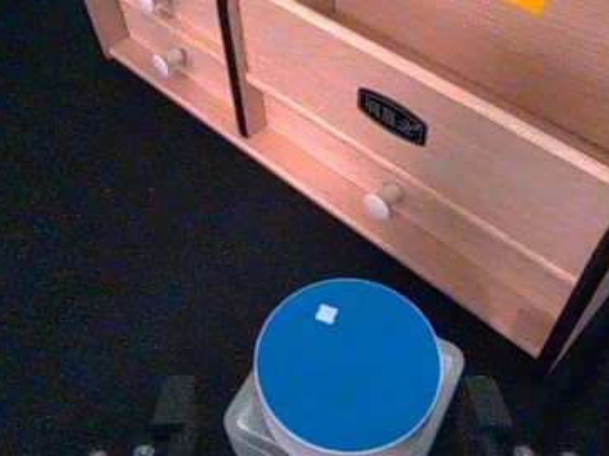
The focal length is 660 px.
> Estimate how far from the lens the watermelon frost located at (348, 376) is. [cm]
18.5 centimetres
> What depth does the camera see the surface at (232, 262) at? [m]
0.278 metres
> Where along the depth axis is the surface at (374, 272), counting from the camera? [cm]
27.3 centimetres
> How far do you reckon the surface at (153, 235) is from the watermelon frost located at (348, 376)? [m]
0.135 metres
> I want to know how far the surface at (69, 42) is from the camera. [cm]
37.3 centimetres
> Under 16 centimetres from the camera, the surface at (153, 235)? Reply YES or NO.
NO
